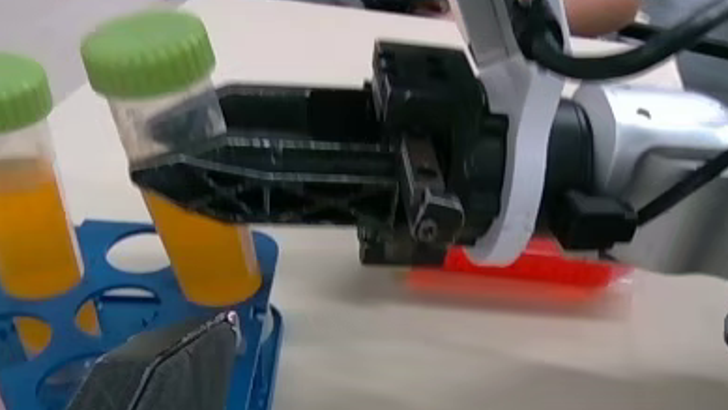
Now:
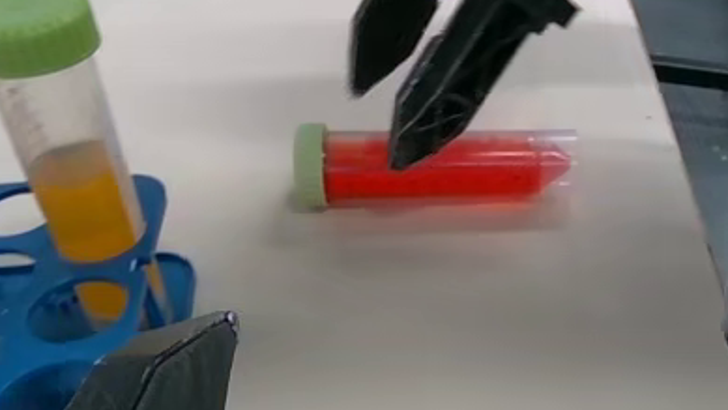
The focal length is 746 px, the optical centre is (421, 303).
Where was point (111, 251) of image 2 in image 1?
[230, 299]
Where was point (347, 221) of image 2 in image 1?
[427, 292]
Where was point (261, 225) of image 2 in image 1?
[347, 285]
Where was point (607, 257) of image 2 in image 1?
[666, 355]
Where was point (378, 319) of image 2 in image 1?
[455, 388]
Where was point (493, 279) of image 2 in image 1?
[561, 364]
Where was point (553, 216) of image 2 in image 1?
[617, 309]
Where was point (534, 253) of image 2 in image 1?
[599, 344]
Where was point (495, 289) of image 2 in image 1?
[562, 373]
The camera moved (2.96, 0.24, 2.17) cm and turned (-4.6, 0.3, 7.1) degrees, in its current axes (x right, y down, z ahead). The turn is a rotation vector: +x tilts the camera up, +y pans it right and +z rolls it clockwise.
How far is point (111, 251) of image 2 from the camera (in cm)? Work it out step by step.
Same point in image 1: (230, 299)
Lens distortion: small
Without the rotation = (230, 299) rotated by (4.6, -0.3, -7.1) degrees = (223, 263)
Parallax in x = 223 - 111 = 112 px
Pixels from centre = 223 - 421 = -198 px
Depth = (focal length · move right - pixels from centre · move ahead) / parallax = (746 · 2.96 - (-198) · 2.17) / 112 = (2208.16 - (-429.66)) / 112 = 2637.82 / 112 = 23.6 cm
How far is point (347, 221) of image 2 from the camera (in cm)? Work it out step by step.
Same point in image 1: (427, 292)
Lens distortion: small
Without the rotation = (427, 292) rotated by (4.6, -0.3, -7.1) degrees = (418, 232)
Parallax in x = 418 - 347 = 71 px
Pixels from centre = 418 - 421 = -3 px
Depth = (focal length · move right - pixels from centre · move ahead) / parallax = (746 · 2.96 - (-3) · 2.17) / 71 = (2208.16 - (-6.51)) / 71 = 2214.67 / 71 = 31.2 cm
